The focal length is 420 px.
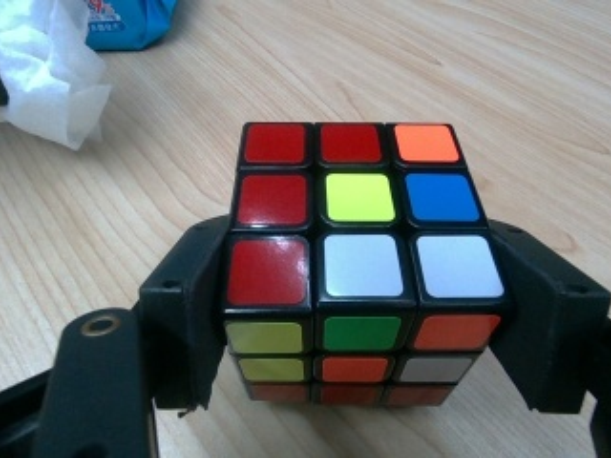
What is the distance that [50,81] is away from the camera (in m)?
0.15

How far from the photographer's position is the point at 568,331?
0.06m

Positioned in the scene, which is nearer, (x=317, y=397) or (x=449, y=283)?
(x=449, y=283)

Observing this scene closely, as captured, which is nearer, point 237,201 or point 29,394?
point 29,394

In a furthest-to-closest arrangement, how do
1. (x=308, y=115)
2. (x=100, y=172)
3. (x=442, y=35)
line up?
(x=442, y=35), (x=308, y=115), (x=100, y=172)

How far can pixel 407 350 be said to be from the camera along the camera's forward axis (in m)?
0.08

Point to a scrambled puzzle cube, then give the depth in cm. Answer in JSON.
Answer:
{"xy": [356, 258], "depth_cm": 7.4}

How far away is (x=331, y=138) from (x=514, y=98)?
6.61 inches

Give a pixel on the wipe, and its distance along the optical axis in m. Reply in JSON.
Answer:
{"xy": [41, 58], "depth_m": 0.147}

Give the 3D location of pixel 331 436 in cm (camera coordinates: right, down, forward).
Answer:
(0.8, 6.1, 12.1)

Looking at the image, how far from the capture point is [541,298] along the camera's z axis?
65 mm

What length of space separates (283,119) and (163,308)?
0.16 metres

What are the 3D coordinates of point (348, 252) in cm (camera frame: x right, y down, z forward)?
(0.8, 0.4, 7.4)

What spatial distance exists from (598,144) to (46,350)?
0.810 ft

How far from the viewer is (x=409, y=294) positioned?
6.9cm

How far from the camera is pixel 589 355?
0.06 metres

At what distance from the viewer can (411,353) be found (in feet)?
0.26

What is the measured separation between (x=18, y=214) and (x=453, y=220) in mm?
174

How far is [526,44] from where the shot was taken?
24.9 cm
